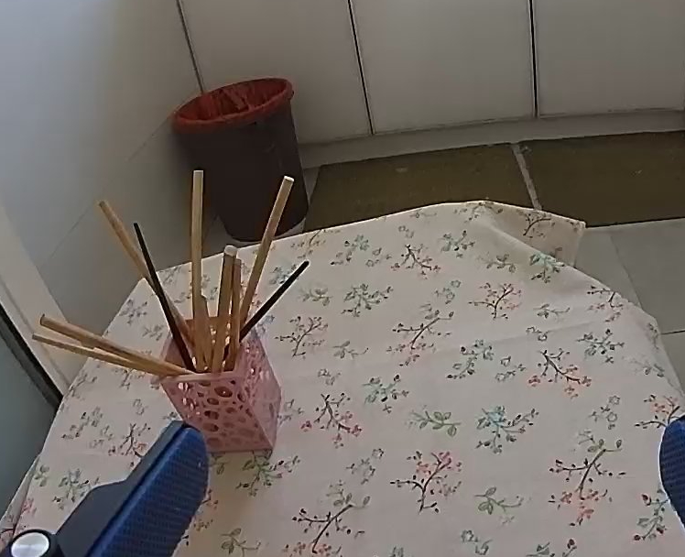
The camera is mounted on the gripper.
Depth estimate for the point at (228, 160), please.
1.126 metres
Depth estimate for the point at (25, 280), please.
0.569 metres
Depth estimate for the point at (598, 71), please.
1.178 metres
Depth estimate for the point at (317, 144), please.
1.404 metres
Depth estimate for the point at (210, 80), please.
1.315 metres
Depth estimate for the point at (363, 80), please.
1.279 metres
